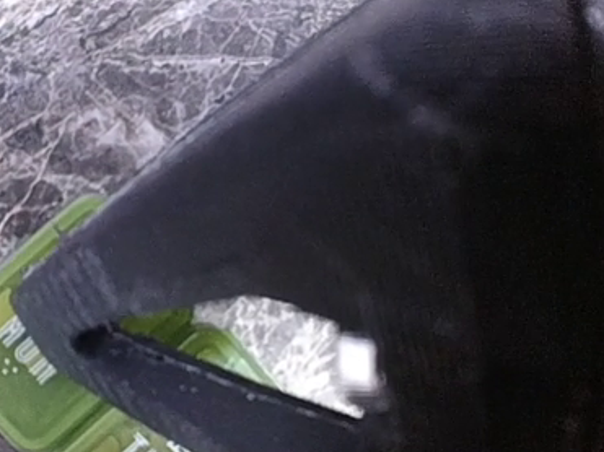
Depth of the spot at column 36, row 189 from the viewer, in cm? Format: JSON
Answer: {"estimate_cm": 10.4}
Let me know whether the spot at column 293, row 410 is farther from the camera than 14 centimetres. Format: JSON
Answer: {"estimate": false}
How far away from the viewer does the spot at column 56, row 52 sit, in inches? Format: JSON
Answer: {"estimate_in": 4.3}
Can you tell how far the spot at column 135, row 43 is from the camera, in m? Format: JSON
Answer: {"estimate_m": 0.117}
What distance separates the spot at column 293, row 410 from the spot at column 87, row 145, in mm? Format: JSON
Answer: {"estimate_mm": 76}
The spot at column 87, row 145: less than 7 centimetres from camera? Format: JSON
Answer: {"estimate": false}
